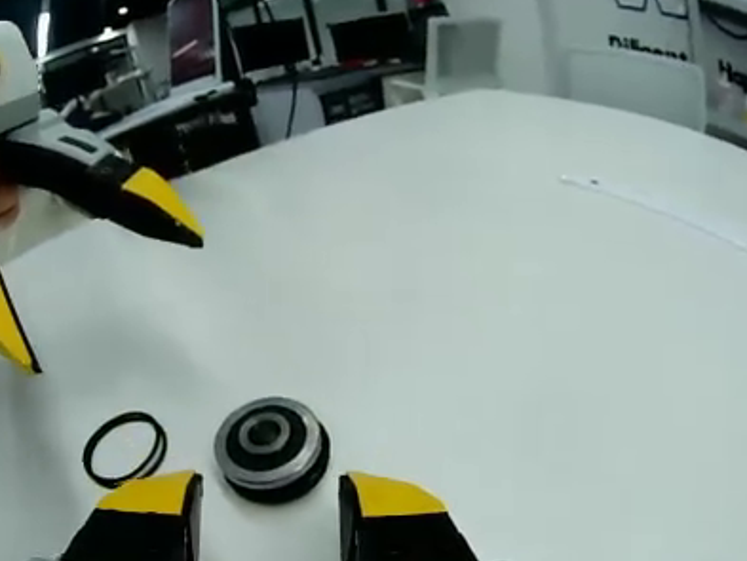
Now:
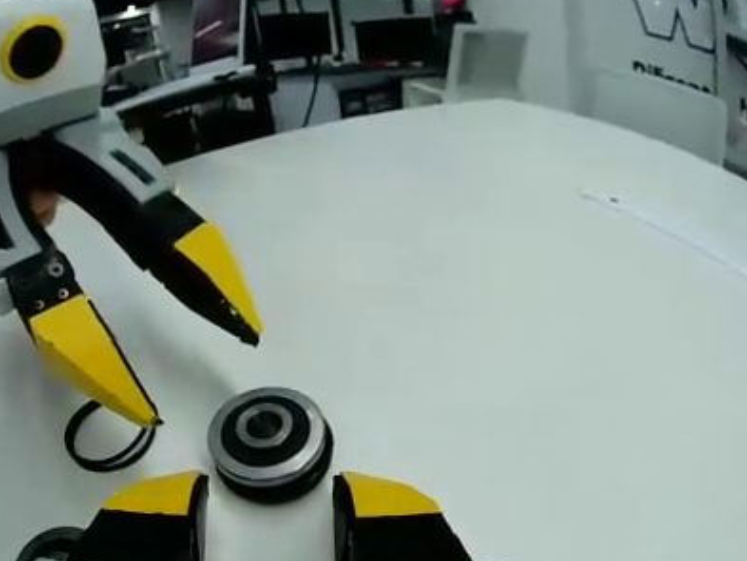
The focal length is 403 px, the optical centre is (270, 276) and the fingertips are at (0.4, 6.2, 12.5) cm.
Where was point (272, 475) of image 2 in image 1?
[273, 478]
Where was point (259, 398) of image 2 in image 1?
[259, 408]
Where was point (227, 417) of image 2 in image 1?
[230, 428]
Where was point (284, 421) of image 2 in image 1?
[282, 428]
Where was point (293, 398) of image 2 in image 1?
[290, 406]
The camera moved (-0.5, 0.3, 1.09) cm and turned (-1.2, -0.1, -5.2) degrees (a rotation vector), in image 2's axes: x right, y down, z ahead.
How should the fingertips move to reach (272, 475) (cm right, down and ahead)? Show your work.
In image 1: (273, 478)
Lens distortion: too large to triangulate
Depth by eye: about 11.8 cm
Right of the camera: about 0.1 cm
Down from the camera: about 6.4 cm
From the fingertips = (right, down, depth) - fingertips = (0.1, 6.4, 11.8) - (0.4, 6.2, 12.5) = (-0.3, 0.2, -0.7) cm
Between the fingers? yes
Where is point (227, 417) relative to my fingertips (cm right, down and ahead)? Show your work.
In image 1: (230, 428)
Lens distortion: small
Corrected for the turn = (230, 428) rotated by (1.2, 0.1, 5.2) degrees = (218, 414)
Parallax in x = 218 - 227 = -9 px, too small to triangulate
Depth by eye: about 14.0 cm
Right of the camera: about -1.6 cm
Down from the camera: about 5.1 cm
From the fingertips = (right, down, depth) - fingertips = (-1.6, 5.1, 14.0) - (0.4, 6.2, 12.5) = (-2.0, -1.1, 1.5) cm
Between the fingers? maybe
